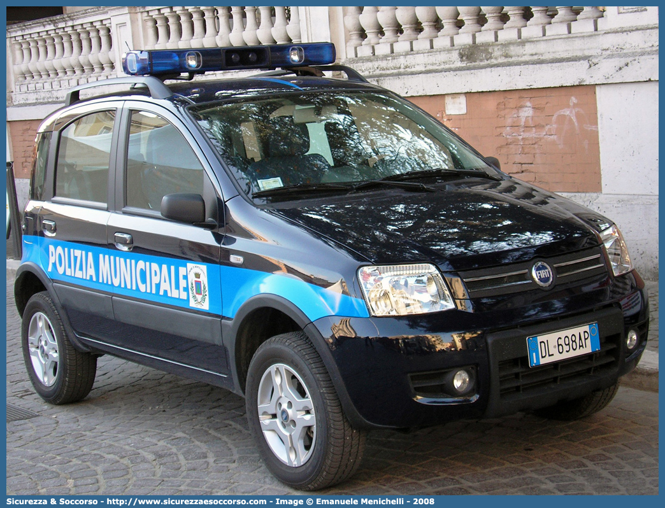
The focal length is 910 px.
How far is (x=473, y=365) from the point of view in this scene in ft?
12.6

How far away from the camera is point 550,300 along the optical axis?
4012mm

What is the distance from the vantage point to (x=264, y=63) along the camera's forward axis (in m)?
5.74

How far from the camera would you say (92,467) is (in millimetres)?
4793

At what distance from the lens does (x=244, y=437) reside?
16.7ft

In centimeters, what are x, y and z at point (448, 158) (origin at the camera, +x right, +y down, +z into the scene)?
(67, -55, 522)

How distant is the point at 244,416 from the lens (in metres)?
5.47

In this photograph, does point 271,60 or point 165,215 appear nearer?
point 165,215

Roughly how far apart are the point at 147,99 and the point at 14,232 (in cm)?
824

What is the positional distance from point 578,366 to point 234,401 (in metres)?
2.48

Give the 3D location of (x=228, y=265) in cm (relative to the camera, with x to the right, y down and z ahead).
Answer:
(-51, 5, 443)

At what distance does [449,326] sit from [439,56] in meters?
6.38

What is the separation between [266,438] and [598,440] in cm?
171

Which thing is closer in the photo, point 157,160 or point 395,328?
point 395,328

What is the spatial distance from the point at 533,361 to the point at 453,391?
390 millimetres

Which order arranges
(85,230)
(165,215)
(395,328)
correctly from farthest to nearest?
(85,230)
(165,215)
(395,328)

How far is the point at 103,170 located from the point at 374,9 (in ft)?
18.9

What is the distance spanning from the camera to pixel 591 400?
190 inches

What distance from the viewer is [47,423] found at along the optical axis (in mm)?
5727

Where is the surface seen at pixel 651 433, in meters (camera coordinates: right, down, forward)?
(1.66, 0.94, 4.72)

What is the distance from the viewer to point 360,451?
4.04m

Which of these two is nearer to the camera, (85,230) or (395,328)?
(395,328)

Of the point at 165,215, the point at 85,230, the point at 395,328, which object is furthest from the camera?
the point at 85,230
